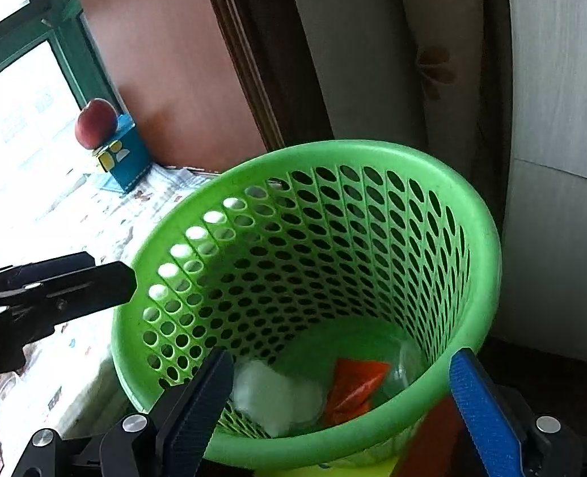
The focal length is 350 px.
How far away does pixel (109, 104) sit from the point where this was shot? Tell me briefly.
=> Looking through the camera, pixel (109, 104) is about 54.0 cm away.
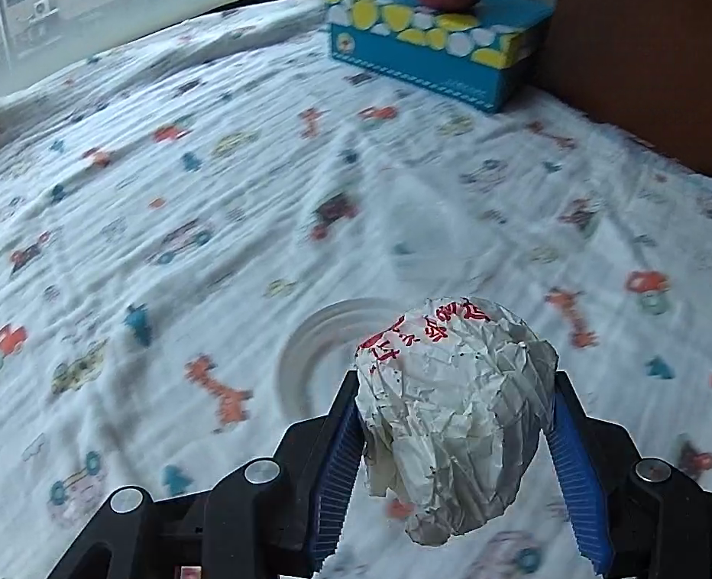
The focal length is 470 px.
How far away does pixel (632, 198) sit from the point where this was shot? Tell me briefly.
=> Looking through the camera, pixel (632, 198) is about 34.5 cm away.
